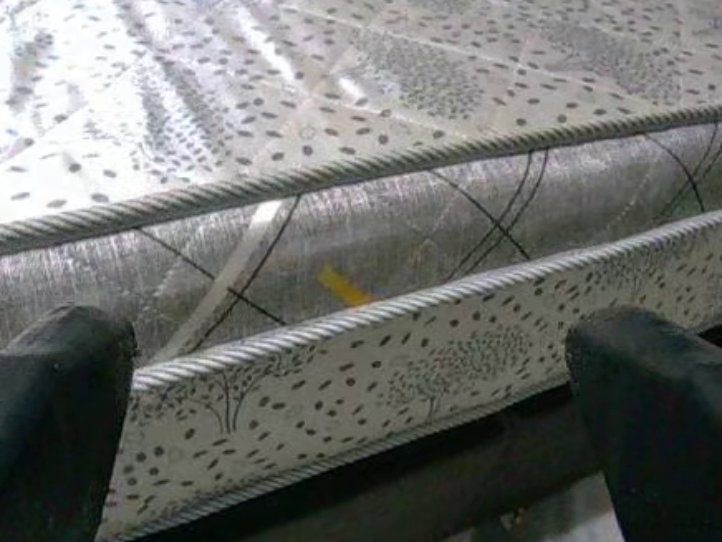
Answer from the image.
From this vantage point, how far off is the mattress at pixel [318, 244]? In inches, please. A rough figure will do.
That's 12 inches.

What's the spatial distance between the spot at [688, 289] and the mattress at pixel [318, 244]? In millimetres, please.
It's about 322 millimetres.

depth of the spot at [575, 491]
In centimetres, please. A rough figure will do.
Roughly 73 centimetres from the viewpoint.

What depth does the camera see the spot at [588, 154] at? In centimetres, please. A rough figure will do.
About 39 centimetres from the camera.

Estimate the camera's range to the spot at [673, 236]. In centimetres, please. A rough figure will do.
That's 43 centimetres.

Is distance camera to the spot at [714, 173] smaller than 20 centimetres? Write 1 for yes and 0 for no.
0

